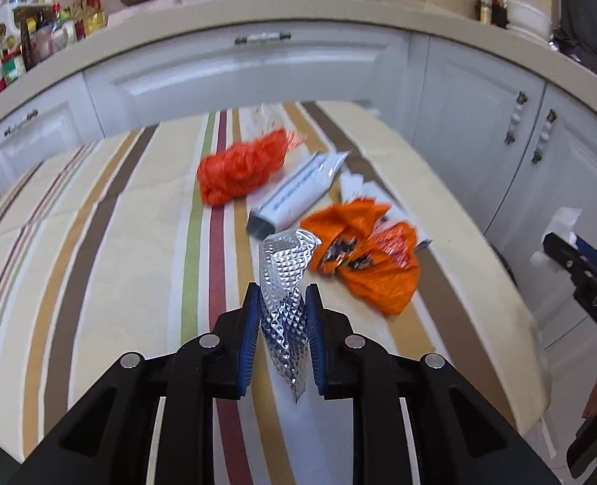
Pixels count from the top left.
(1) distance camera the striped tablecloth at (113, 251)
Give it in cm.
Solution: Looks like 19.7 centimetres.
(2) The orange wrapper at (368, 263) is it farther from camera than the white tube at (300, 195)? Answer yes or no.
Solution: No.
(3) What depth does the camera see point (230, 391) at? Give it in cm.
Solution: Roughly 6.4 centimetres.
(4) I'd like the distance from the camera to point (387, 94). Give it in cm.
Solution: Depth: 63.3 centimetres.
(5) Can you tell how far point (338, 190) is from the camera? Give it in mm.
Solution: The camera is 246 millimetres from point (338, 190).
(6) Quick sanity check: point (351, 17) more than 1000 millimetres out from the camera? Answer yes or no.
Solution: No.
